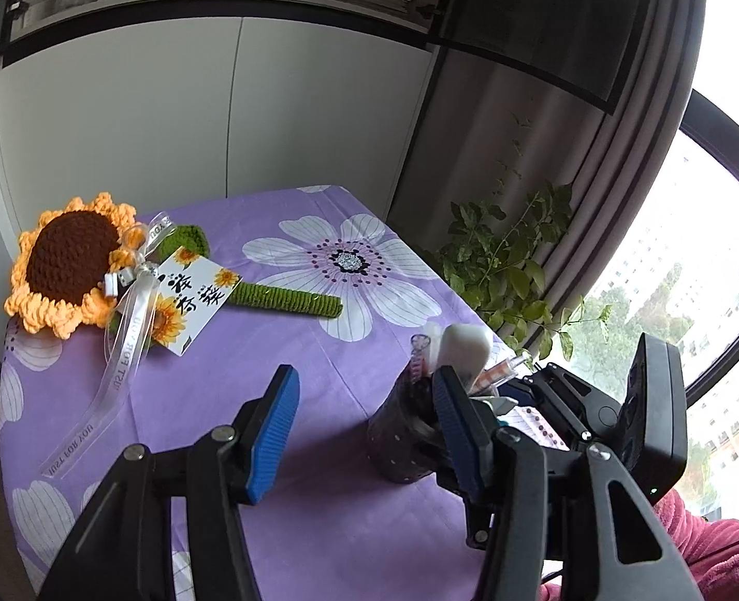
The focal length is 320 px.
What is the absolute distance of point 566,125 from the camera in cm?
55.3

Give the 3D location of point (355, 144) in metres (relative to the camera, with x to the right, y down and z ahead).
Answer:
(-0.037, -0.414, 0.773)

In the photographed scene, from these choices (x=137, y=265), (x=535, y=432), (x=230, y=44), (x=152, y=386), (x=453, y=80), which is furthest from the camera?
(x=453, y=80)

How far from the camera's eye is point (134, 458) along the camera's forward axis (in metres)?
0.062

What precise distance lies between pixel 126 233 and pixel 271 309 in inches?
7.53

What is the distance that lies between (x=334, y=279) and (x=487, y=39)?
70.8cm

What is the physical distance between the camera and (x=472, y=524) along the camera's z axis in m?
0.134

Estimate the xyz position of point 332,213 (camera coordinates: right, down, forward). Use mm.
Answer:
(-59, -138, 491)

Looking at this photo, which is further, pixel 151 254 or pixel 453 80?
pixel 453 80

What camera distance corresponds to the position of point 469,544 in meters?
0.127

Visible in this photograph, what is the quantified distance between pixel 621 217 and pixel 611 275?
333mm

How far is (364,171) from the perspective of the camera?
2.822ft

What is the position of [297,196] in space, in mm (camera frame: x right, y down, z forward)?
(-122, -175, 507)

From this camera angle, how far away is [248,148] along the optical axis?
607mm

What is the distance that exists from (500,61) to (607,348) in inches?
38.36

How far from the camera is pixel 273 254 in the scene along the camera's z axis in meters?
0.390

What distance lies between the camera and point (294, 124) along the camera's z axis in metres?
0.630

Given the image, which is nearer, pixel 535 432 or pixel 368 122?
pixel 535 432

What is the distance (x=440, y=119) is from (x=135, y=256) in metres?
0.864

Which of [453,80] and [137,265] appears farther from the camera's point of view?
[453,80]

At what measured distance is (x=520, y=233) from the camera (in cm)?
68.0

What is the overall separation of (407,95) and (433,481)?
87.1 centimetres

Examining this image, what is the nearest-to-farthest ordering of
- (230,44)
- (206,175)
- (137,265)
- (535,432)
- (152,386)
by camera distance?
(152,386)
(137,265)
(535,432)
(230,44)
(206,175)
